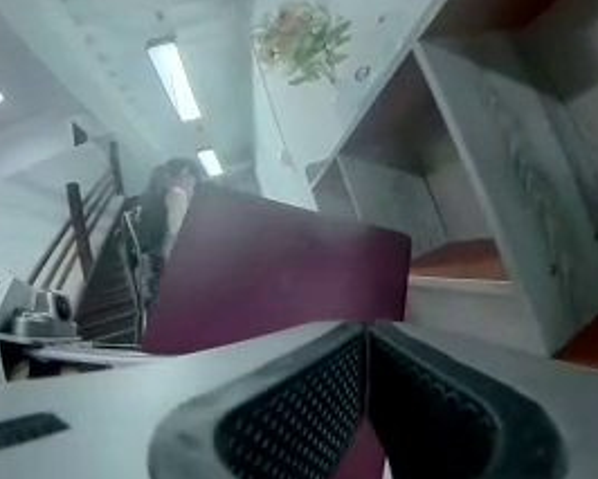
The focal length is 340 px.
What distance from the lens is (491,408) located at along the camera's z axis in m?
0.065

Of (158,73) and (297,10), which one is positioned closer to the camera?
(297,10)

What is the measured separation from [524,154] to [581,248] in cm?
9.6

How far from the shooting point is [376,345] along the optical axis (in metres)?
0.106

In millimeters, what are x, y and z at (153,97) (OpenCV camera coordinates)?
(-1494, -1332, 3161)

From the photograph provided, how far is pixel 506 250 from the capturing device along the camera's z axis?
0.728 ft

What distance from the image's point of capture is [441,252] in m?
0.483

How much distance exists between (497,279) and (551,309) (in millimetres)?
52

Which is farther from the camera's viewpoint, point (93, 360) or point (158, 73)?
point (158, 73)

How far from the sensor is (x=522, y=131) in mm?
226

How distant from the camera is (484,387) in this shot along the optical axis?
0.072 metres

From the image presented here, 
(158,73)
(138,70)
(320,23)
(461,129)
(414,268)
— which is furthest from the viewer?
(138,70)

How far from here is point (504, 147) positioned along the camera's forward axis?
224mm

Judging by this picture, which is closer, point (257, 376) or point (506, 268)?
point (257, 376)

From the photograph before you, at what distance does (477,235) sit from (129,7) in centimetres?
254.1

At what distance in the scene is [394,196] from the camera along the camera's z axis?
0.538 meters

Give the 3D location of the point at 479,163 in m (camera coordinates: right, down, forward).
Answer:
(0.132, -0.053, 0.221)

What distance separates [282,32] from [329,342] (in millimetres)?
573

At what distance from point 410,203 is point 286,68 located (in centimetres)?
34.5

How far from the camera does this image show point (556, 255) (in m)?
0.223

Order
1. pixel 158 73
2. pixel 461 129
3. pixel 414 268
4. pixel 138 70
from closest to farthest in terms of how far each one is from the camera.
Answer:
pixel 461 129
pixel 414 268
pixel 158 73
pixel 138 70

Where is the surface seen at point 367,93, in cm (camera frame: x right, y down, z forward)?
(7.6, -16.8, 36.2)

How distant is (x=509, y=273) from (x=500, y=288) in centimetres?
4.0
